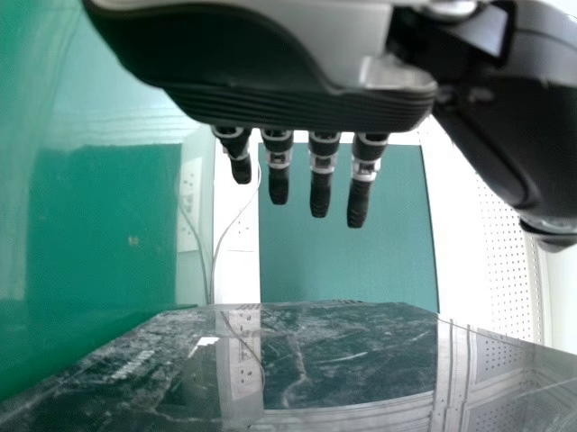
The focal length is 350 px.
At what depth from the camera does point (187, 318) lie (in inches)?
13.40
